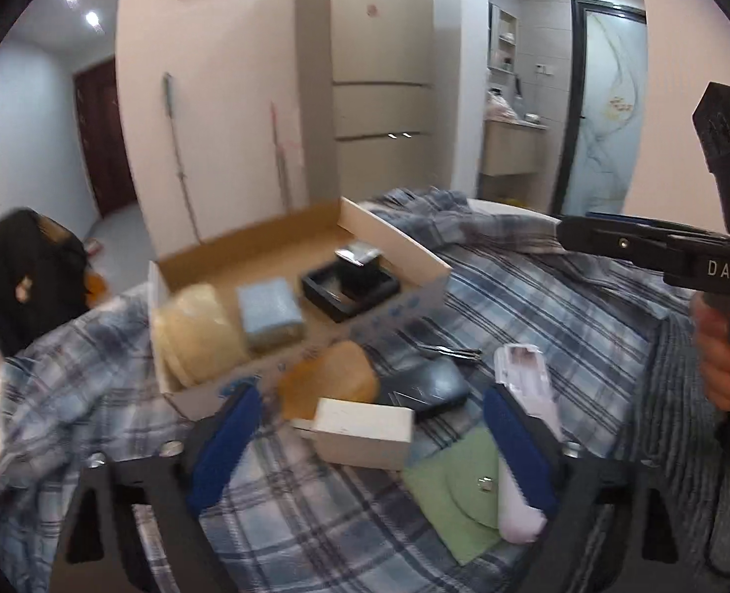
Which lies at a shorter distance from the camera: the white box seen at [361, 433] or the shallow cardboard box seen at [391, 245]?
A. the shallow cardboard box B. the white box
B. the white box
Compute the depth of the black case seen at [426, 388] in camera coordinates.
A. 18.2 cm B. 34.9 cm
A. 18.2 cm
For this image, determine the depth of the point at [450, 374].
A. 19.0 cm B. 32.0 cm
A. 19.0 cm
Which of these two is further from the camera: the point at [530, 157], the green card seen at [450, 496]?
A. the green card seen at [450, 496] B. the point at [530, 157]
B. the point at [530, 157]
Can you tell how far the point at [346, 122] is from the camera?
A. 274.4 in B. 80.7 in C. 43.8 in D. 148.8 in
C. 43.8 in
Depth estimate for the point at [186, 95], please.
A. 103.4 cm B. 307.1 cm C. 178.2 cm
A. 103.4 cm
